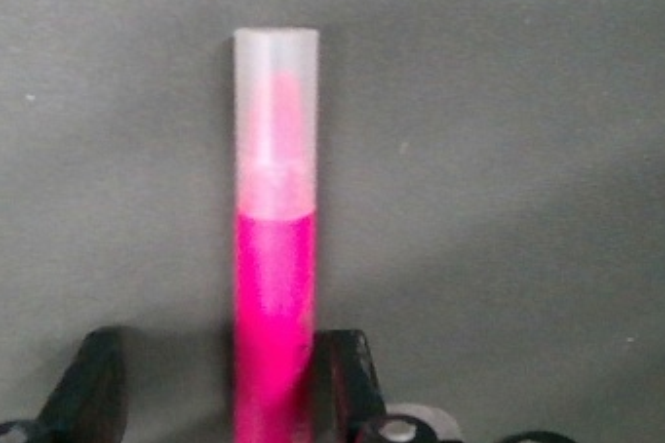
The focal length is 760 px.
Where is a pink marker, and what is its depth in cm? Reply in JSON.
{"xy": [277, 287], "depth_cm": 14.3}
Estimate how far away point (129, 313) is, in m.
0.155
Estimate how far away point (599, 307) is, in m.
0.162
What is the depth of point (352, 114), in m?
0.151
